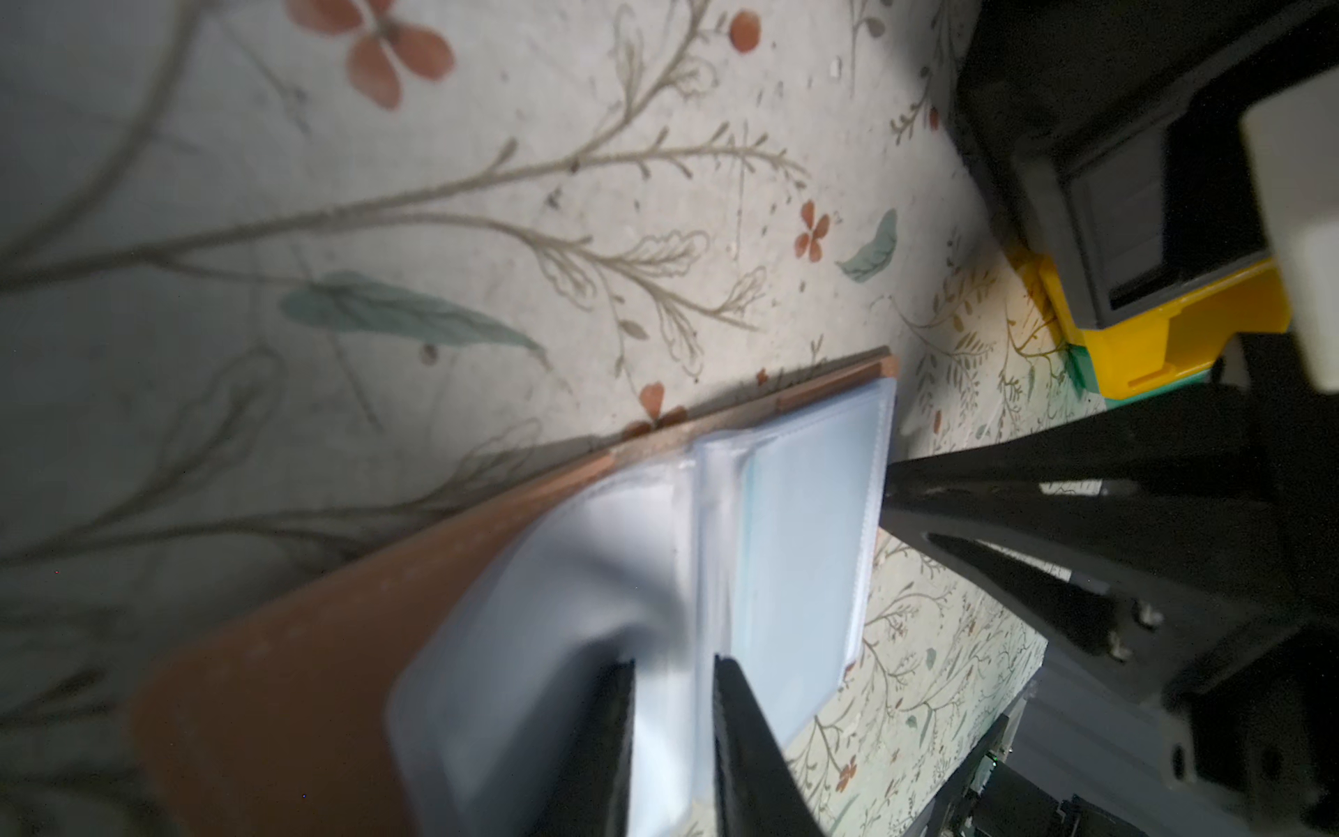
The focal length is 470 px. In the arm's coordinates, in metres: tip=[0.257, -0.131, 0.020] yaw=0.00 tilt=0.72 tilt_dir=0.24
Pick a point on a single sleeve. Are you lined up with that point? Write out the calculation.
Single sleeve: pixel (580, 566)
Going straight down, the gripper lands at: (658, 673)
Error right in the image ≈ -0.016 m
Error up in the image ≈ 0.030 m
Image right, in the arm's axes = (cos(yaw), sin(yaw)) = (cos(0.00), sin(0.00)) = (1.000, 0.000)
Image up, in the arm's axes = (-sin(yaw), cos(yaw)) = (0.000, 1.000)
Move = error right × image right + error up × image up = -0.016 × (1.000, 0.000) + 0.030 × (0.000, 1.000) = (-0.016, 0.030) m
Goal = tip + move = (0.257, -0.131) + (-0.016, 0.030) = (0.241, -0.101) m
Distance to move = √((-0.016)² + 0.030²) = 0.034 m
Lined up (within 0.02 m)? 0.034 ≥ 0.02, so no
